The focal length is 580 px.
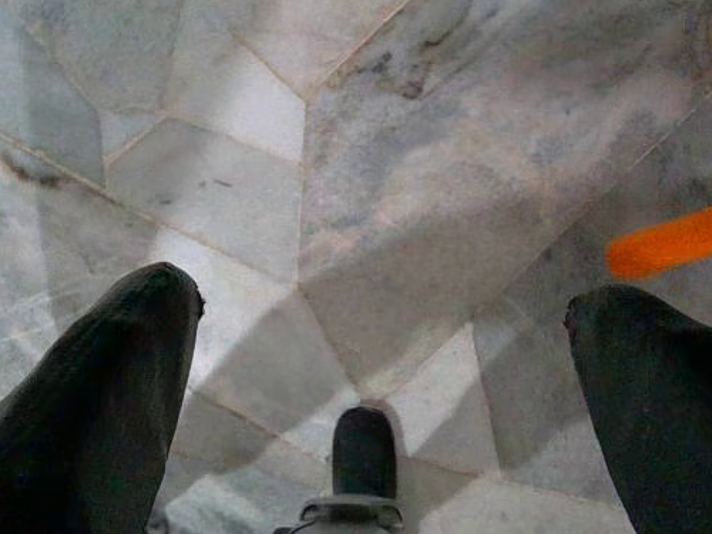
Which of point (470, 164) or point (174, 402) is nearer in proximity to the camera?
point (174, 402)

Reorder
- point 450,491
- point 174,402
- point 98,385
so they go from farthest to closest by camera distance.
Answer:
point 450,491, point 174,402, point 98,385

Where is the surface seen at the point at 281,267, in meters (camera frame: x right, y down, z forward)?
(-0.087, 0.001, 0.669)

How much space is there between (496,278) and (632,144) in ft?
0.71

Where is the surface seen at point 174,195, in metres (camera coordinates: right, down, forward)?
(-0.215, -0.084, 0.681)

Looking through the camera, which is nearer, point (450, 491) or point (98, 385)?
point (98, 385)

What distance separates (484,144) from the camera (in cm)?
66.8

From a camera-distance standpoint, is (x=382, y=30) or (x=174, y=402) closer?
(x=174, y=402)

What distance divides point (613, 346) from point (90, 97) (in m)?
0.74

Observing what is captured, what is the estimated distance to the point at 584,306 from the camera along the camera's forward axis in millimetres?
101

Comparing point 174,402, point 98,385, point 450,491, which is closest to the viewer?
point 98,385

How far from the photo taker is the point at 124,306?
0.08m

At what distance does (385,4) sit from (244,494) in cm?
59.5

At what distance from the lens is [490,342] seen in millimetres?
651

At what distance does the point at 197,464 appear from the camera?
0.65 meters

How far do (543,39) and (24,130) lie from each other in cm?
62.8

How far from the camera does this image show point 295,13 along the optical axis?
691mm

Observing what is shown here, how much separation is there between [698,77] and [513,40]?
21.1 cm

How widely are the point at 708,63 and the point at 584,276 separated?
28.1cm

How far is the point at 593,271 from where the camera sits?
652mm

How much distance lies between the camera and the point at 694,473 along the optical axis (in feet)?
0.23

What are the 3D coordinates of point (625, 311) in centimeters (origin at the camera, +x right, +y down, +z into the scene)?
(4.1, 0.7, 8.8)

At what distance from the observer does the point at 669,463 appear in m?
0.07
